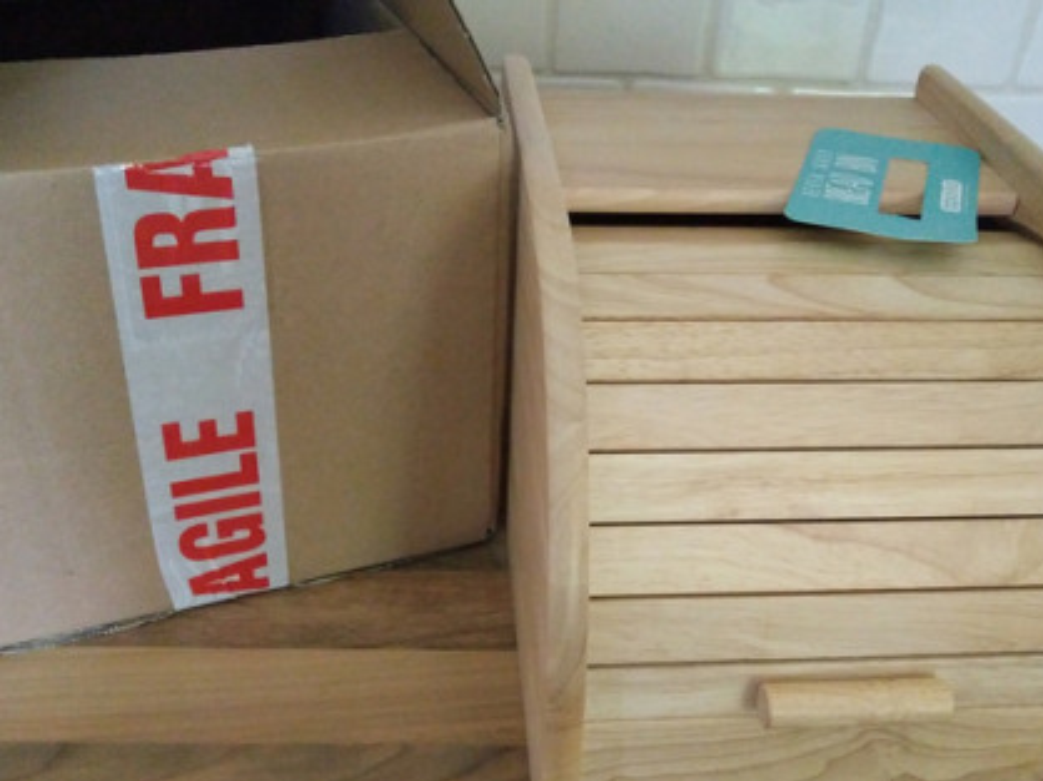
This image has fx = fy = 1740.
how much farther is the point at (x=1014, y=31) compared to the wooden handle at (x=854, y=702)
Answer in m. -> About 0.269 m.
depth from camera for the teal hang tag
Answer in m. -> About 0.693 m.
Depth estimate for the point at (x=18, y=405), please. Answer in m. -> About 0.640 m.
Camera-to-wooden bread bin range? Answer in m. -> About 0.622 m.
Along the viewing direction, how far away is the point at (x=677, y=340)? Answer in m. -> About 0.626 m.
